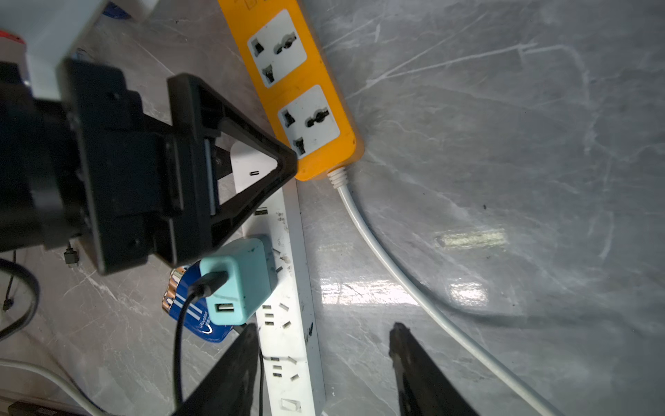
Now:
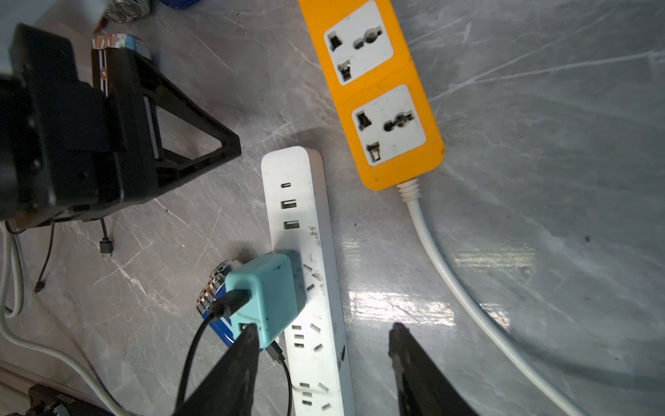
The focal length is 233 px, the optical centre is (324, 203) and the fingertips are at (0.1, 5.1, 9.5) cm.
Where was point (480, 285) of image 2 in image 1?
[406, 256]
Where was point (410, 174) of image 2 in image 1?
[331, 164]
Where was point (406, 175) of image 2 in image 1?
[328, 165]
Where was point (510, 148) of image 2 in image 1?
[420, 133]
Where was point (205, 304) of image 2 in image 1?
[170, 303]
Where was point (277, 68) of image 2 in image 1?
[217, 72]
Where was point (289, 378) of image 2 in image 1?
[260, 353]
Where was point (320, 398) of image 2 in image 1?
[289, 370]
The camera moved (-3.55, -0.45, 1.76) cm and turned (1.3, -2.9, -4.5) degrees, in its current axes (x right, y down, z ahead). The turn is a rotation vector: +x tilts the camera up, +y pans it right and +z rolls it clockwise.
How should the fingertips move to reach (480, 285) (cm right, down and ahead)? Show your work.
Match in image 1: (406, 256)
Lens distortion: small
Corrected for the turn = (406, 256) rotated by (-1.3, 2.9, 4.5) degrees = (415, 270)
Parallax in x = 415 - 480 = -65 px
Pixels from centre = 415 - 324 = 91 px
Depth = (focal length * move right - pixels from centre * move ahead) / parallax = (233 * (-3.55) - 91 * 1.76) / (-65) = (-827.15 - 160.16) / (-65) = -987.31 / (-65) = 15.2 cm
Right of the camera ≈ 10.2 cm
Down from the camera ≈ 5.0 cm
From the fingertips = (right, down, depth) - fingertips = (10.2, 5.0, 15.2) - (0.1, 5.1, 9.5) = (10.1, -0.1, 5.7) cm
Between the fingers? no
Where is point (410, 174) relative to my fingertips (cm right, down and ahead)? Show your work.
Match in image 1: (331, 164)
Lens distortion: small
Corrected for the turn = (331, 164) rotated by (-1.3, 2.9, 4.5) degrees = (346, 170)
Parallax in x = 346 - 410 = -64 px
Pixels from centre = 346 - 324 = 22 px
Depth = (focal length * move right - pixels from centre * move ahead) / parallax = (233 * (-3.55) - 22 * 1.76) / (-64) = (-827.15 - 38.72) / (-64) = -865.87 / (-64) = 13.5 cm
Right of the camera ≈ 4.9 cm
Down from the camera ≈ -1.5 cm
From the fingertips = (right, down, depth) - fingertips = (4.9, -1.5, 13.5) - (0.1, 5.1, 9.5) = (4.8, -6.6, 4.0) cm
Between the fingers? no
